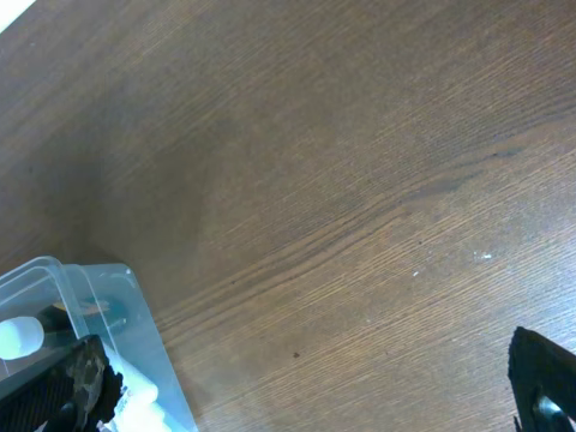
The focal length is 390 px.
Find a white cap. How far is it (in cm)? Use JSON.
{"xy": [17, 334], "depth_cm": 29.1}
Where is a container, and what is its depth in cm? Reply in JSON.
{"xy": [95, 292], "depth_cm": 33.2}
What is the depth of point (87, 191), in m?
0.416
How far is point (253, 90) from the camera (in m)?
0.367
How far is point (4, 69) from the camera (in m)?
0.453
